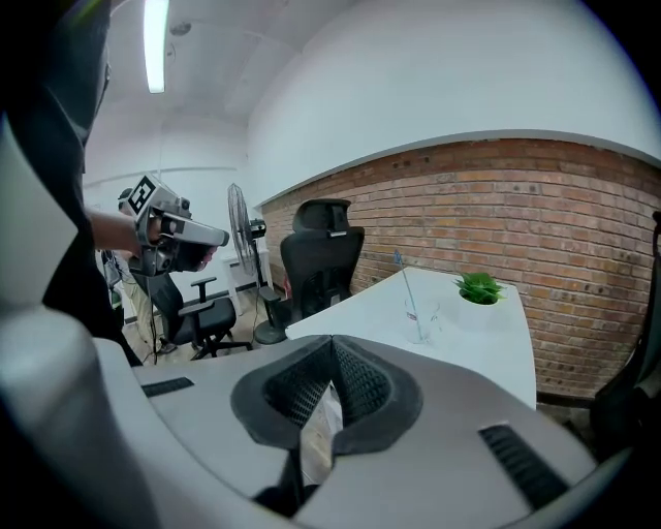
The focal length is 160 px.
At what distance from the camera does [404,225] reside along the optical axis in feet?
2.937

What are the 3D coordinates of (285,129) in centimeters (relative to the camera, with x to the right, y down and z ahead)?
(-49.3, -143.1, 135.9)

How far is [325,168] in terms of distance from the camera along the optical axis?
1.085 metres

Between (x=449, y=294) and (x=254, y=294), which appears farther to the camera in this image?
(x=254, y=294)

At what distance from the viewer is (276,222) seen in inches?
86.15

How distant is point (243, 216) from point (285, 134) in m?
1.059

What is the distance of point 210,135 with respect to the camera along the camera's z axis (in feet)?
6.052

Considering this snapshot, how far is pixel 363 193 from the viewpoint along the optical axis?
1.062 metres

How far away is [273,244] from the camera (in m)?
2.412

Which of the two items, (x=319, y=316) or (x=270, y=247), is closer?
(x=319, y=316)

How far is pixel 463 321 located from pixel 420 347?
152mm

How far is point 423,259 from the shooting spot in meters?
0.846

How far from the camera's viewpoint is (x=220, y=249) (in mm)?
2215

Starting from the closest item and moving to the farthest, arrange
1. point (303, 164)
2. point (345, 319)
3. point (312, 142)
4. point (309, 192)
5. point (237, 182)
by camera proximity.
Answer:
point (345, 319) → point (312, 142) → point (303, 164) → point (309, 192) → point (237, 182)

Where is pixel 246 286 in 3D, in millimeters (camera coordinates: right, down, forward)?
(-1572, 458, 2673)

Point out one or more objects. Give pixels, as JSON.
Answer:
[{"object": "brick wall", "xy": [578, 228]}]

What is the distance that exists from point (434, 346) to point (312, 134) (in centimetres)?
155.3

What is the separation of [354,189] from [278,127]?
1.352 metres
